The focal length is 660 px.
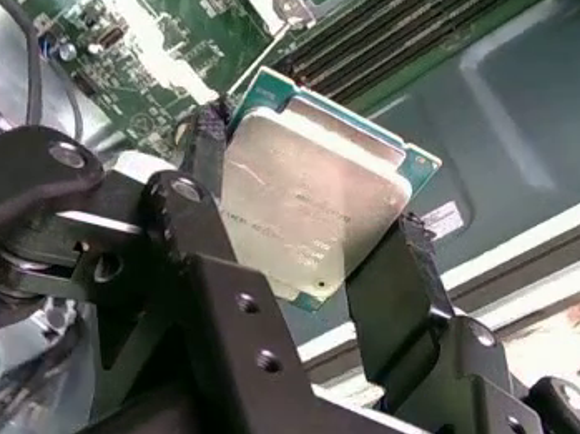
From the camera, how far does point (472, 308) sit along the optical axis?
21.1 cm

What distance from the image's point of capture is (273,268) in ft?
0.515

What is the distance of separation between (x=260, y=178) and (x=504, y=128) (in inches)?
5.98

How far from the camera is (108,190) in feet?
0.367

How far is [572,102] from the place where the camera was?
251 millimetres

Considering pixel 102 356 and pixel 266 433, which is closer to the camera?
pixel 266 433

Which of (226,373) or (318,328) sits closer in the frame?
(226,373)

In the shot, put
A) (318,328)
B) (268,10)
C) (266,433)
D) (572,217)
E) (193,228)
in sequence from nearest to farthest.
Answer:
1. (266,433)
2. (193,228)
3. (572,217)
4. (318,328)
5. (268,10)

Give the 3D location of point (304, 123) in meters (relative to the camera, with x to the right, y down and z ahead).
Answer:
(0.003, -0.020, 0.141)

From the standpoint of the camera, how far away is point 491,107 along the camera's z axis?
0.278m

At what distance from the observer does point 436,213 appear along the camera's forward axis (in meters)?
0.247

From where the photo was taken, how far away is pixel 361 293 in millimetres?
154

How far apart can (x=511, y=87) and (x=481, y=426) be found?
218 millimetres

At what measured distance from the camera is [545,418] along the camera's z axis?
0.367ft

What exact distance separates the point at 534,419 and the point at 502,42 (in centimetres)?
24.7

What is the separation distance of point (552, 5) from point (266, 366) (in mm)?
281

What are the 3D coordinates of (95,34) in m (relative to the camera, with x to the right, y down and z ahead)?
(-0.093, -0.087, 0.310)

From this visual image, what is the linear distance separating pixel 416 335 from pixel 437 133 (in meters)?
0.170

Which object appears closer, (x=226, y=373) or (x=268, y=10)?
(x=226, y=373)

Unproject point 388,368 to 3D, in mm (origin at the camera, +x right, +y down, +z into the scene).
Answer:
(20, 31, 134)

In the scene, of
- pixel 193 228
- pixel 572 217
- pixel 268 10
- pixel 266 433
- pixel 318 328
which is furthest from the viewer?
pixel 268 10

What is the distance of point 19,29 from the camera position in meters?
0.321

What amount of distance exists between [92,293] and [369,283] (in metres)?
0.068
